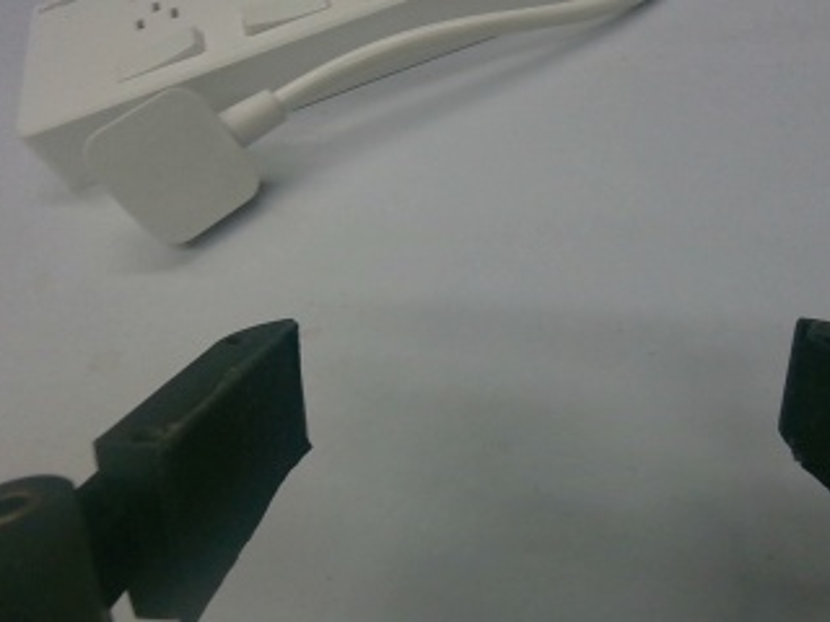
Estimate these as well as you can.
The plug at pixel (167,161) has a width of 3.7 cm.
